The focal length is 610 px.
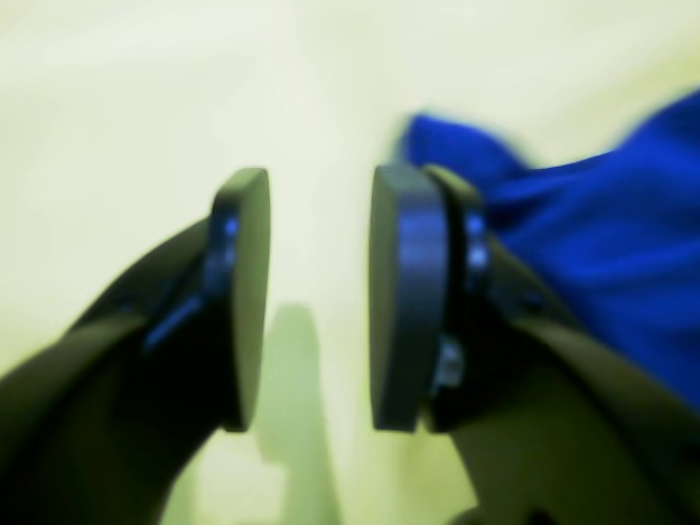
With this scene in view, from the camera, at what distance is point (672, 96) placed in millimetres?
218

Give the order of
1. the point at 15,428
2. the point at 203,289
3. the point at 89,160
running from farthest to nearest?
1. the point at 89,160
2. the point at 203,289
3. the point at 15,428

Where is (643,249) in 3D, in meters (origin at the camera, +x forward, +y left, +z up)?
(0.200, -0.096, 0.004)

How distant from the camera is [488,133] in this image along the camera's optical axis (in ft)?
0.672

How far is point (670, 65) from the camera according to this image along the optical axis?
8.62 inches

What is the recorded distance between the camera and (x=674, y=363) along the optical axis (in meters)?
0.196

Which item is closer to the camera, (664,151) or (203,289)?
(203,289)

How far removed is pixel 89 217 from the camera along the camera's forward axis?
184mm

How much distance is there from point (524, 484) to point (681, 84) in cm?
19.4

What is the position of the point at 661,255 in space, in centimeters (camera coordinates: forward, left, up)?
(19.9, -10.2, 0.2)

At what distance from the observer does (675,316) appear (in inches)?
7.75

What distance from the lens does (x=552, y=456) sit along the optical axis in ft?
0.236

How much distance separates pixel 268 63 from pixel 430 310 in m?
0.137

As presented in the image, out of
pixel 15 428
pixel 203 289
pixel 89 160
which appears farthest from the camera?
pixel 89 160

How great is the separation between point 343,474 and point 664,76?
6.99 inches

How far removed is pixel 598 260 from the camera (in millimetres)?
199

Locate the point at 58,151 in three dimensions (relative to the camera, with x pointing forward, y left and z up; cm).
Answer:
(18.4, 8.9, 3.4)

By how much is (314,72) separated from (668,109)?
0.410 ft

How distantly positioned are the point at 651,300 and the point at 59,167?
190mm

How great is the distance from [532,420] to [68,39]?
18.1 cm

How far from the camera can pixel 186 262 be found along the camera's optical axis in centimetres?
8.8

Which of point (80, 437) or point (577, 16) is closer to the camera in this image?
point (80, 437)

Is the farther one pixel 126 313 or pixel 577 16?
pixel 577 16
